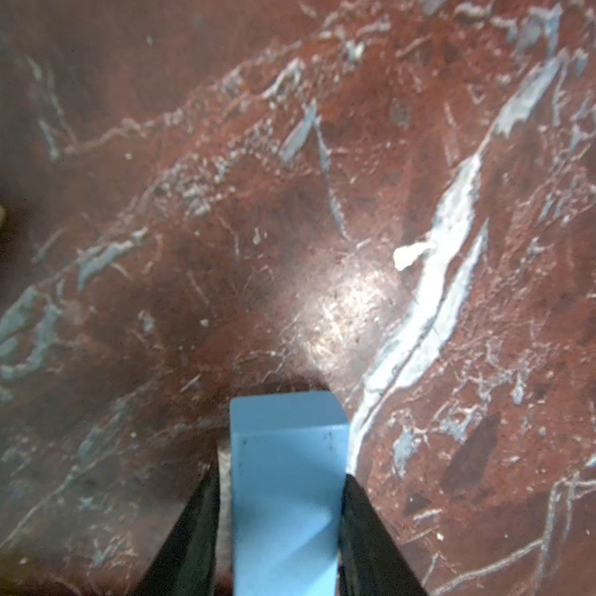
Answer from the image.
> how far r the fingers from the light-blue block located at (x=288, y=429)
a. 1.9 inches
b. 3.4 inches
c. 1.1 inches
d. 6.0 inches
c.
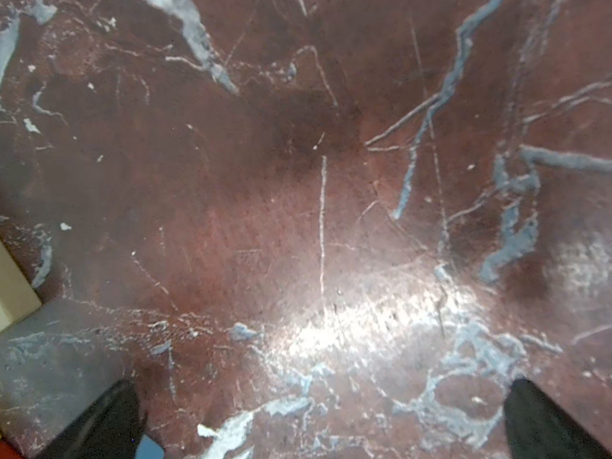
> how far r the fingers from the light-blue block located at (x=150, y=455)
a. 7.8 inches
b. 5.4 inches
b.
